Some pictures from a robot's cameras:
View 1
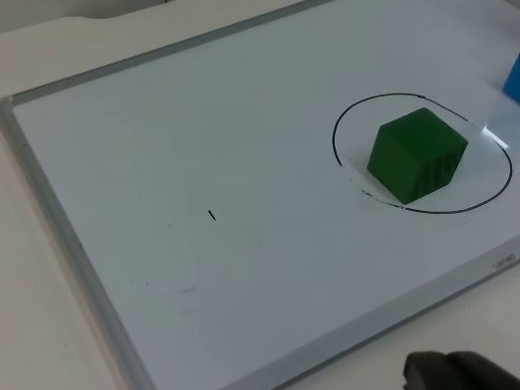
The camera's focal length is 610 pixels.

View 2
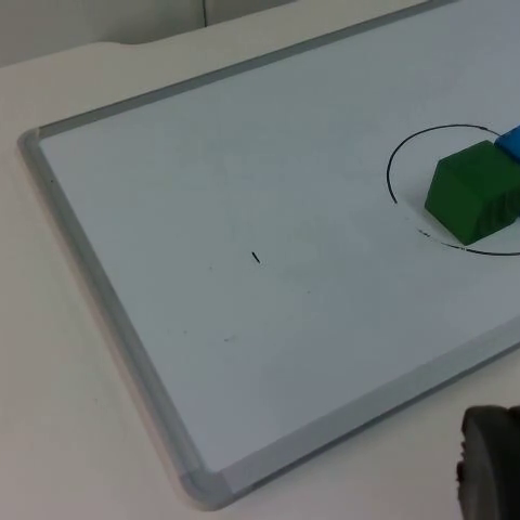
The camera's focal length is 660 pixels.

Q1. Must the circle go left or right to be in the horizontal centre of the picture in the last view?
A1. left

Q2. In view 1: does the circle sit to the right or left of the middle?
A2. right

